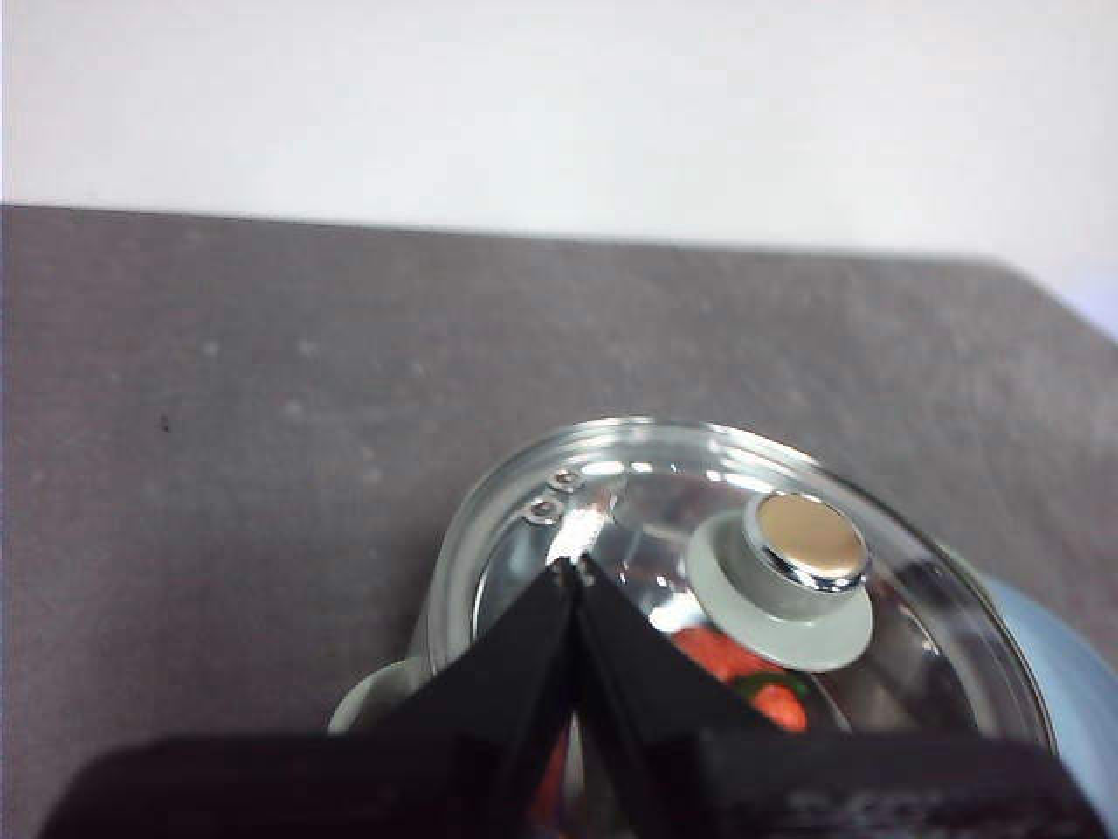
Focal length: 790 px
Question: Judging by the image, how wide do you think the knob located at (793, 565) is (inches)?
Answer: 2.3

